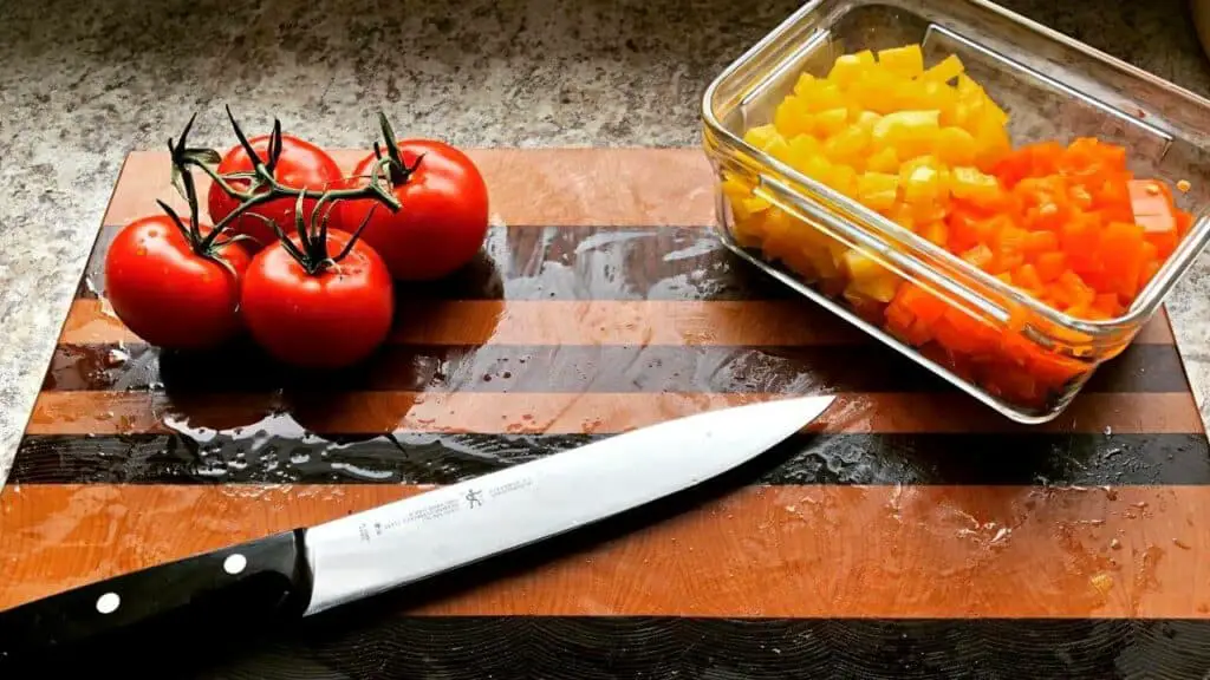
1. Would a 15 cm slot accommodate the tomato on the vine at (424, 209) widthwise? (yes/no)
yes
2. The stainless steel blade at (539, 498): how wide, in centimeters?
3 cm
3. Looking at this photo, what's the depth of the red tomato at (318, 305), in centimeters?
67 cm
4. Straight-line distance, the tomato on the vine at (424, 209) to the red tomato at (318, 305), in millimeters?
66 mm
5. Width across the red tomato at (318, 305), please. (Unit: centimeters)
6 cm
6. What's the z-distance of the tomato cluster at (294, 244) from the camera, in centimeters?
69 cm
